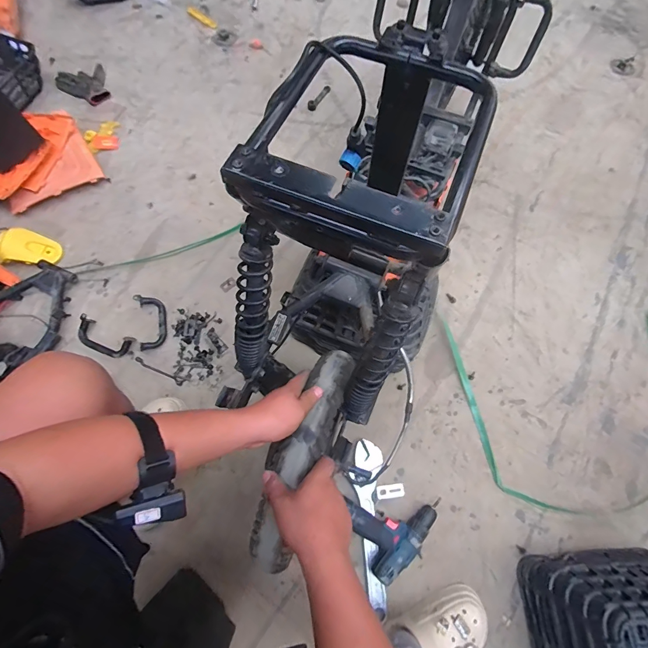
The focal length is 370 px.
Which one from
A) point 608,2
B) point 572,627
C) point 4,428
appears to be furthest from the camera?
point 608,2

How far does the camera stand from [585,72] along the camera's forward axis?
1341mm

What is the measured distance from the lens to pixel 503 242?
1.07 metres

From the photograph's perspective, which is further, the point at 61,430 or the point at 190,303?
the point at 190,303

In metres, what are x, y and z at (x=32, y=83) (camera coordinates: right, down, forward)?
(-0.964, -0.795, 1.212)

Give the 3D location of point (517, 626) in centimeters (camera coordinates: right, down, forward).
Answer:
(39.6, 62.0, 75.1)

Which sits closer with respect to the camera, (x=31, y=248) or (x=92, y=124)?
(x=31, y=248)

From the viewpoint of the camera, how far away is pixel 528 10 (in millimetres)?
737

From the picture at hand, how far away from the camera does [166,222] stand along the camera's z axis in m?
1.07

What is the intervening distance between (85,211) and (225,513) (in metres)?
0.95

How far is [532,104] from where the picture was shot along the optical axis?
1.26 m

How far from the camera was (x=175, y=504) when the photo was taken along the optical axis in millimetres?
405

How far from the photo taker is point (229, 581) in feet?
2.57

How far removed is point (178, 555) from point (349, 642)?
0.61 m

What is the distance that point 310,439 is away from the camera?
1.663 feet

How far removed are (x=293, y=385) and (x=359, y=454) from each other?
404 millimetres

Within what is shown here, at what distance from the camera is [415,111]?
0.48m

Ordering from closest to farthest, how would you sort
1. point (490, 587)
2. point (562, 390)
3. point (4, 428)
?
point (4, 428) → point (490, 587) → point (562, 390)

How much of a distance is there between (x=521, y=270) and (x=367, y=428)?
0.63 metres

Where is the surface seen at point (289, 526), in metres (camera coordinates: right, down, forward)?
(-0.039, 0.229, 0.415)

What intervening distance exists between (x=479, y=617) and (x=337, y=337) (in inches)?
24.63

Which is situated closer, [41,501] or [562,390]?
[41,501]

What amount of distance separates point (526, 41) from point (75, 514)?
1108 mm
